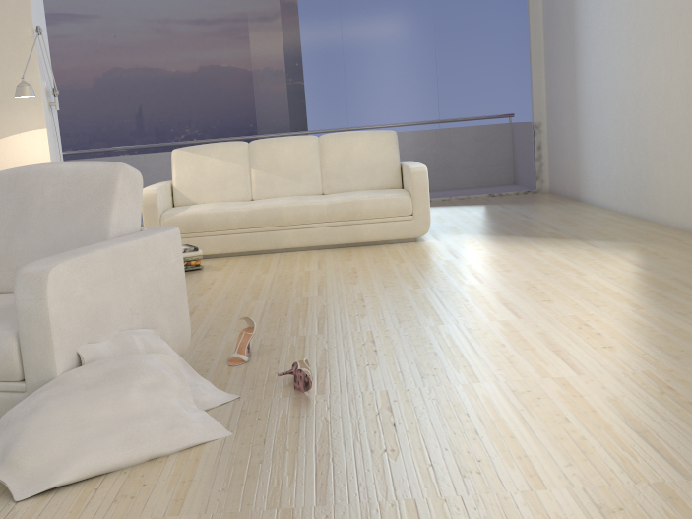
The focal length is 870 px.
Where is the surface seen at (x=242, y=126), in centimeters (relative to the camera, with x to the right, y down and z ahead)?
(-188, -242, 1585)

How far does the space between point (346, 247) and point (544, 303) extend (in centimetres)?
261

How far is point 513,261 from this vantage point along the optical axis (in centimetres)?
543

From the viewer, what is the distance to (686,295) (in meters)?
4.13

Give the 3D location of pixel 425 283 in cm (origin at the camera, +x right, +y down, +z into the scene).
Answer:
(45, 13, 493)

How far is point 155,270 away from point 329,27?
6.82m

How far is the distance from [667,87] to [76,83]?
1001 cm

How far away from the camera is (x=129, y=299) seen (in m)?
2.95

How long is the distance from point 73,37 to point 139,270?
38.5 feet

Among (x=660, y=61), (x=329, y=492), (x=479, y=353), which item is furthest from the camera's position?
(x=660, y=61)

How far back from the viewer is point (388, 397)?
293cm

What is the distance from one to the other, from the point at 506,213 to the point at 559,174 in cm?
148

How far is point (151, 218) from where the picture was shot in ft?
21.4

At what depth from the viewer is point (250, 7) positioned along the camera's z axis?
9.38 meters

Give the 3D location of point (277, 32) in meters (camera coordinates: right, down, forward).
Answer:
(-0.75, -2.45, 9.42)

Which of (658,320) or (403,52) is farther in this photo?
(403,52)

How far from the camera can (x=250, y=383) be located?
320cm

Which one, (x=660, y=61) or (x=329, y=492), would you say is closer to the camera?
(x=329, y=492)

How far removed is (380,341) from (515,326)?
588 mm

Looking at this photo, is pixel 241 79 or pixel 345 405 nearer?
pixel 345 405

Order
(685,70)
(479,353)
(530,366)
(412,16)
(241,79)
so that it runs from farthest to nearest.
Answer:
(241,79) → (412,16) → (685,70) → (479,353) → (530,366)

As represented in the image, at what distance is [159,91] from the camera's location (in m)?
14.7

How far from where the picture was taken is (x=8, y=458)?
233 centimetres
